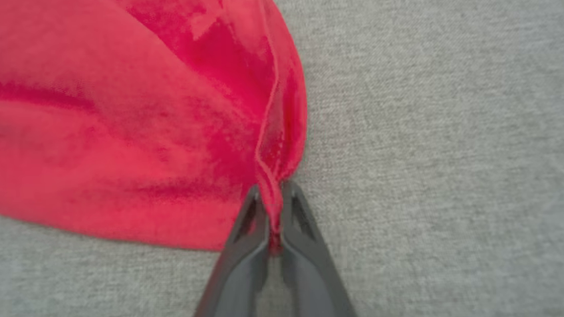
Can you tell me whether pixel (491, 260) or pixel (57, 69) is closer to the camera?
pixel (491, 260)

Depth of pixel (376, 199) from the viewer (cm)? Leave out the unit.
9.5

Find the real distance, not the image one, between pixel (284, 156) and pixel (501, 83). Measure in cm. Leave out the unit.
7.3

